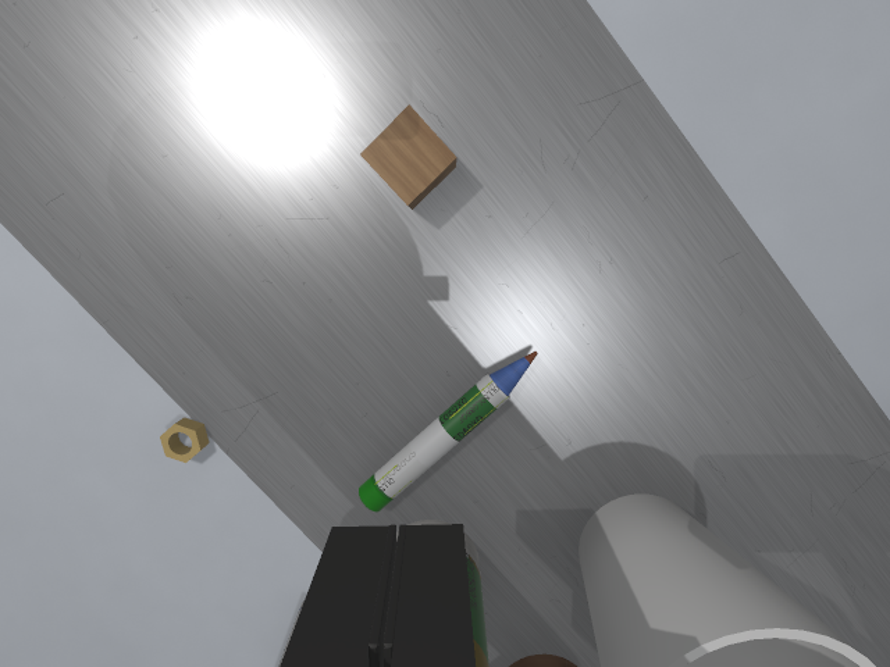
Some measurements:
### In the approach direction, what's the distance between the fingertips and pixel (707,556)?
roughly 5.4 centimeters

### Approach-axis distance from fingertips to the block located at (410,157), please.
roughly 8.8 centimeters

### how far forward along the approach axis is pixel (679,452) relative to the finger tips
roughly 11.1 centimeters

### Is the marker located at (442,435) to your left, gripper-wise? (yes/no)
no

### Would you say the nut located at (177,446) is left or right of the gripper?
left

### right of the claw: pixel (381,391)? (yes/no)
no

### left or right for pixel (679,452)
right

